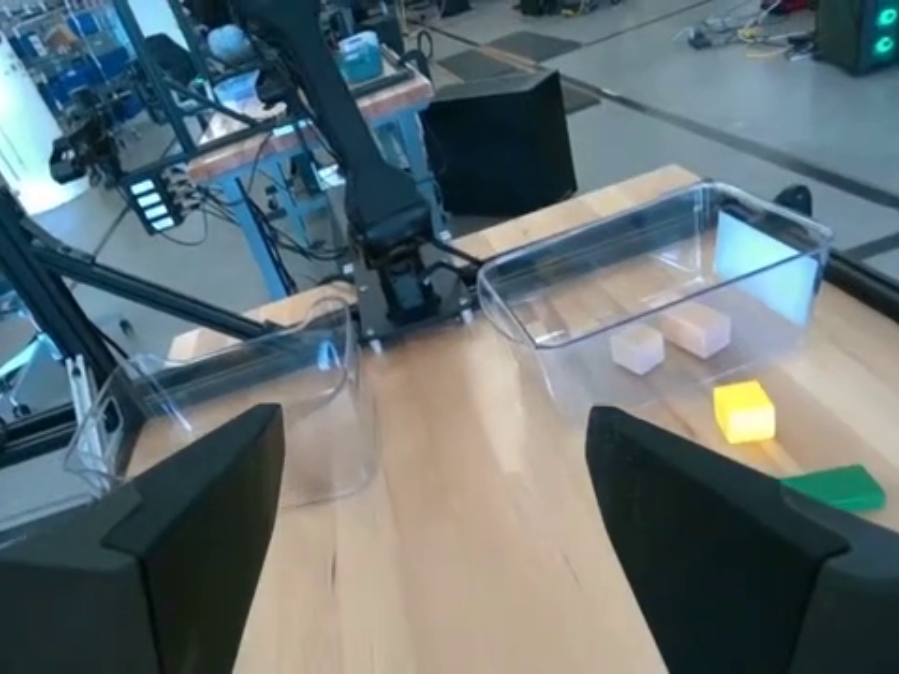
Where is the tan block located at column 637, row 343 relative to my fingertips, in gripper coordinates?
In the end effector's frame, the offset from the fingertips to the tan block located at column 637, row 343 is 202 mm right, 132 mm down and 374 mm forward.
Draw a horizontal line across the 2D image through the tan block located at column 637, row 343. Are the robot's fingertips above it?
No.
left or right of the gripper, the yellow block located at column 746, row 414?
My answer: right.
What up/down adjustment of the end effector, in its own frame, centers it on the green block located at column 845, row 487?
The up/down offset of the green block located at column 845, row 487 from the tool axis, in the gripper's frame, is 163 mm down.
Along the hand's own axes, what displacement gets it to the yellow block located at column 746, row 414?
Shift 243 mm right, 147 mm down and 278 mm forward.
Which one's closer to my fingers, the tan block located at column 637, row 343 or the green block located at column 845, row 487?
The answer is the green block.
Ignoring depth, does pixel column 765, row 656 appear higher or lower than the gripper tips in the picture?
In the picture, pixel column 765, row 656 appears lower than the gripper tips.
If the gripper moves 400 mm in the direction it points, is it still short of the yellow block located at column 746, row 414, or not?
no
